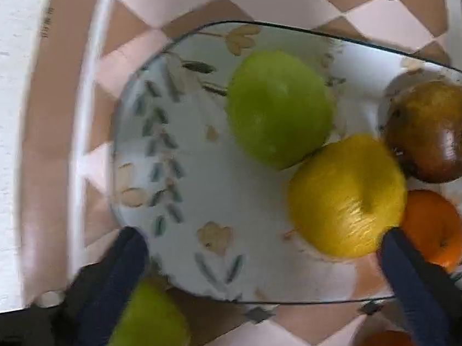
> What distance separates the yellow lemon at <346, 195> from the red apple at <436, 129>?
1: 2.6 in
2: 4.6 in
1
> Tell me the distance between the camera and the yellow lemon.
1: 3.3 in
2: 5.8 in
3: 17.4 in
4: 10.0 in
2
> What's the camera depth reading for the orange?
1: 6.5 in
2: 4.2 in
1
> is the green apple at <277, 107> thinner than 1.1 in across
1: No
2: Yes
1
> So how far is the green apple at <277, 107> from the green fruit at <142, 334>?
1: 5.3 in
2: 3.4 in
1
